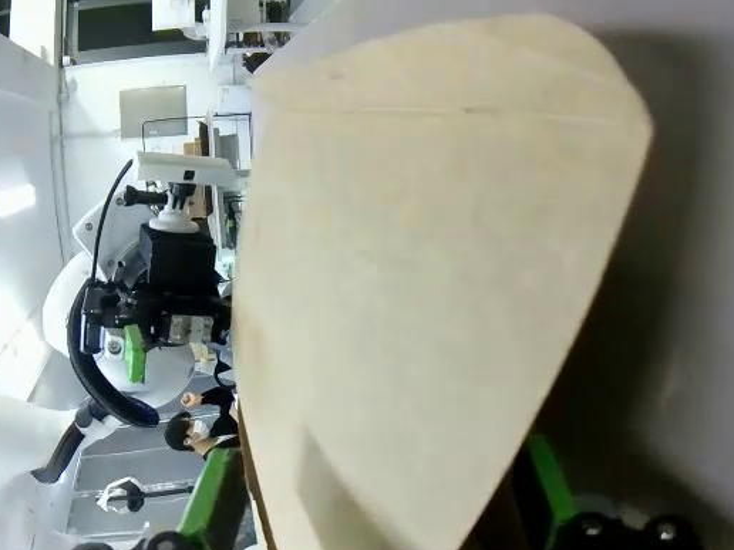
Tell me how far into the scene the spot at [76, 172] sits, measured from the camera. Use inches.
195.7 in

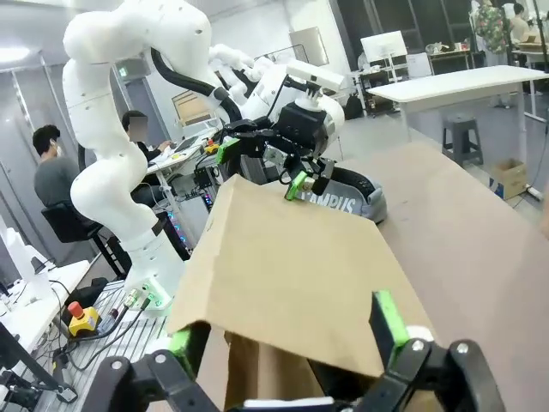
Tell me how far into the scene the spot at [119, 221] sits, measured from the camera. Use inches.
23.9 in

